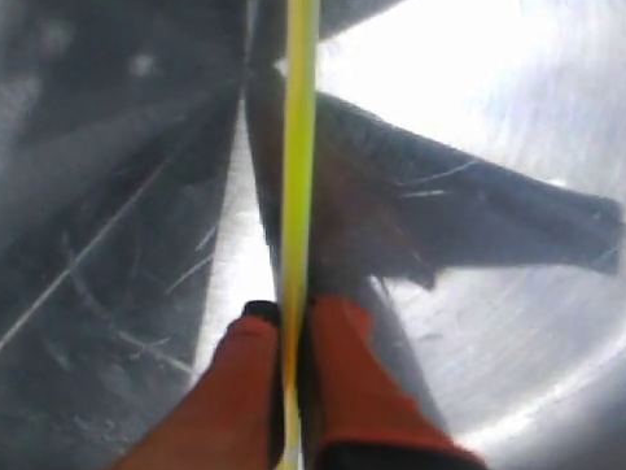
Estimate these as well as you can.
Estimate the camera's range to the spot at pixel (3, 383).
The distance from the camera to the spot at pixel (3, 383) is 15.0 cm.

Estimate the camera's range to the spot at pixel (84, 136).
The distance from the camera to the spot at pixel (84, 136) is 12.9 cm.

Estimate the camera's range to the spot at pixel (143, 20).
The distance from the camera to the spot at pixel (143, 20) is 12.1 cm.

